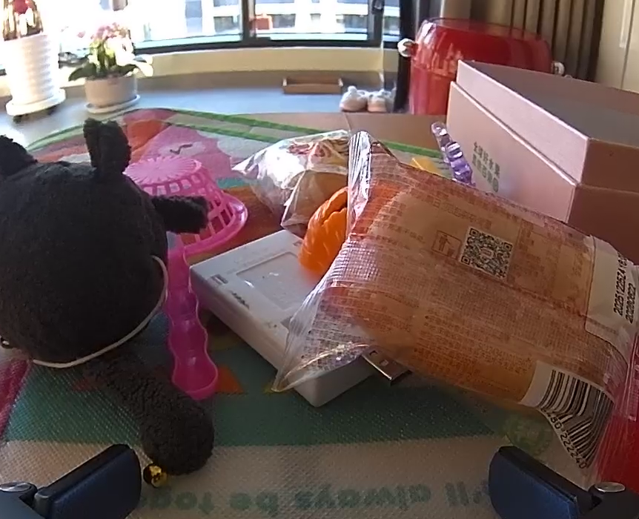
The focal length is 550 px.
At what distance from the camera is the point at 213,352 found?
19.1 centimetres

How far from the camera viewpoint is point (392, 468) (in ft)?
0.495

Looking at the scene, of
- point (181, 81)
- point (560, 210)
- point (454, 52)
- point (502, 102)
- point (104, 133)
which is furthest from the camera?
point (181, 81)

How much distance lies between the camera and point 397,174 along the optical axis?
15.4 centimetres

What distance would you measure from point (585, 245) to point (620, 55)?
932mm

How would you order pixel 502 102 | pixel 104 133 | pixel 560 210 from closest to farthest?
1. pixel 104 133
2. pixel 560 210
3. pixel 502 102

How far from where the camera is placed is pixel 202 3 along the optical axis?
2.615 m

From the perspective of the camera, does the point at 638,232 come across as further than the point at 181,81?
No

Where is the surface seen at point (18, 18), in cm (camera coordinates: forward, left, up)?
(220.8, 142.6, 120.3)

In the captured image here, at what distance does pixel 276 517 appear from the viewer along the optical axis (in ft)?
0.443

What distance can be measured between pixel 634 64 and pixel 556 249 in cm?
91.2

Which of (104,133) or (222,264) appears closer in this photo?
(104,133)

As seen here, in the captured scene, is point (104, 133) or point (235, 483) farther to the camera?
point (104, 133)

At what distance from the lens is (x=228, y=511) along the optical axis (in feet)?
0.447

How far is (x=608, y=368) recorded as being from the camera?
12.5 centimetres

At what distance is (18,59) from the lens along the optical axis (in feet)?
7.433

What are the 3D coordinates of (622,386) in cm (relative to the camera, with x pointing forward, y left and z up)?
(12.9, -8.1, -3.2)

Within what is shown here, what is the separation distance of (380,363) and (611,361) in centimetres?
7.1

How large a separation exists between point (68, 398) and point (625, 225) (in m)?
0.204

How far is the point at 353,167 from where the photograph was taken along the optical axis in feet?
0.535

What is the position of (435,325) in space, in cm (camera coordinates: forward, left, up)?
(13.0, -2.8, -1.6)

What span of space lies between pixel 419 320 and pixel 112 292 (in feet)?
0.307
